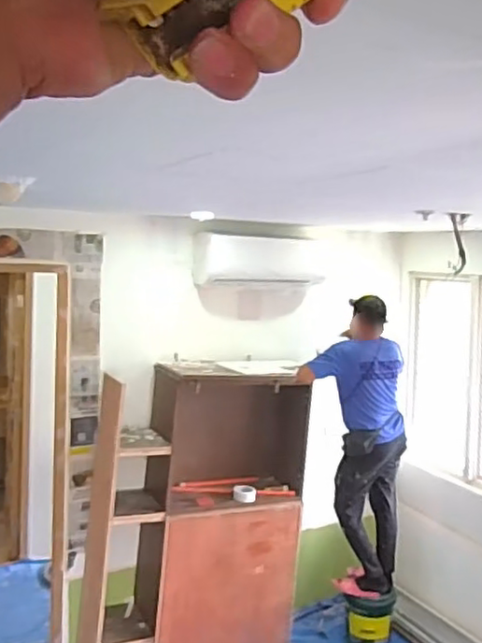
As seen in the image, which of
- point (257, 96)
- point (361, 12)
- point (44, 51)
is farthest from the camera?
point (257, 96)

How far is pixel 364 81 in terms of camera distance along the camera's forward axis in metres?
2.50

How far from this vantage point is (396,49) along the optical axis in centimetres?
233.6

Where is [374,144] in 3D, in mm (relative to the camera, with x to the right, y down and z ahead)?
(582, -773, 2684)

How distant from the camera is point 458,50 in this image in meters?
2.20

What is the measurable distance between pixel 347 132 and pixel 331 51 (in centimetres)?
36.0

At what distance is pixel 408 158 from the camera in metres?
2.65

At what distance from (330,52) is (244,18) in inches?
99.74

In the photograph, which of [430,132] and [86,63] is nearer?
[86,63]

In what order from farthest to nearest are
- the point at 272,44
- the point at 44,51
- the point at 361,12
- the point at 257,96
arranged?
1. the point at 257,96
2. the point at 361,12
3. the point at 272,44
4. the point at 44,51

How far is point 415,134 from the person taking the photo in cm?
256.4

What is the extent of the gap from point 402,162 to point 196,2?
2660 mm

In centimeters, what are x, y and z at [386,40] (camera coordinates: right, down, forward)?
(55.9, -107.9, 233.4)

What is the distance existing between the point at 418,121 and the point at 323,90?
0.43 m

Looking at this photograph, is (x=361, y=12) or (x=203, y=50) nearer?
(x=203, y=50)

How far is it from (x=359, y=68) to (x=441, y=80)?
0.34 m

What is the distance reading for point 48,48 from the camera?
0.572ft

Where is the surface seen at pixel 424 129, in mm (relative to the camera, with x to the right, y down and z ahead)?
(753, -787, 2509)

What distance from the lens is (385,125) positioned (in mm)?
2591

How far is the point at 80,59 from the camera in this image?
0.18m

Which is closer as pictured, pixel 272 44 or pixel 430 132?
pixel 272 44

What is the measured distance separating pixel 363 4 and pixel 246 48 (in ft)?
7.89

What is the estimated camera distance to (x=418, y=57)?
230.7cm
